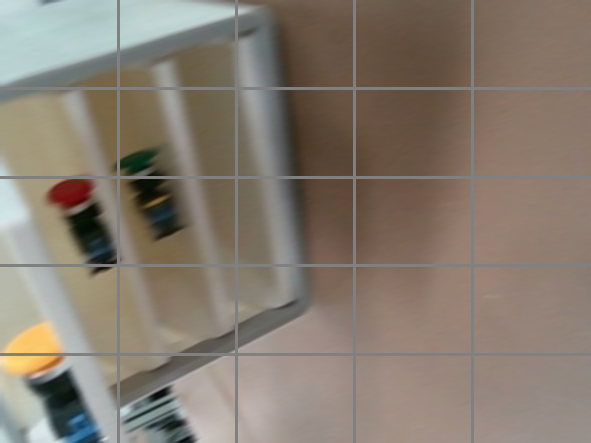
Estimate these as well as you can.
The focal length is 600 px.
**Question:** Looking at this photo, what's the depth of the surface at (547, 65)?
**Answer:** 26.6 centimetres

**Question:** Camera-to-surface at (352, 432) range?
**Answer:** 60.1 centimetres

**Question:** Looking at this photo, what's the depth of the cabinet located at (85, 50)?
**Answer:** 40.4 centimetres

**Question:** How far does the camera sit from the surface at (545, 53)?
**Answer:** 26.4 centimetres

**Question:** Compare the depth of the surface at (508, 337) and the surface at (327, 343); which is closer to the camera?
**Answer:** The surface at (508, 337)

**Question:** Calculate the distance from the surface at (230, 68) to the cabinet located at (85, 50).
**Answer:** 11.4 centimetres

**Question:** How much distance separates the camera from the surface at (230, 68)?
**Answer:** 47.3 centimetres

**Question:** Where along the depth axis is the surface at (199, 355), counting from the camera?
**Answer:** 52.7 centimetres

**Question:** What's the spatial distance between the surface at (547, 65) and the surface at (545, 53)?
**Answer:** 0.5 centimetres

